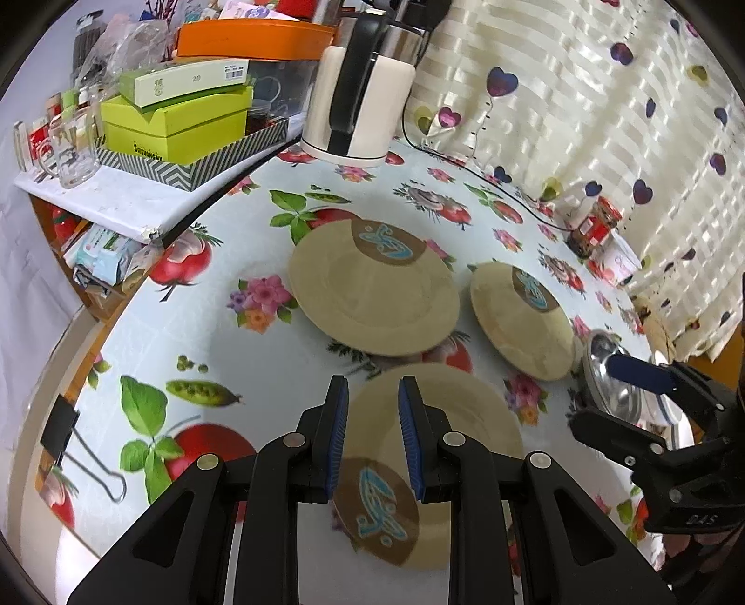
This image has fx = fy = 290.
**Tell me the width of the beige plate seen at [371, 284] in the real world. Tell me briefly.**
Maybe 0.147 m.

**Estimate the distance that separates the shiny steel bowl seen at [593, 379] and the kettle seen at [342, 135]. Tell me briefly.**
roughly 0.425 m

**How far back from the lens is the kettle? Tell me briefly.**
Estimated at 0.341 m.

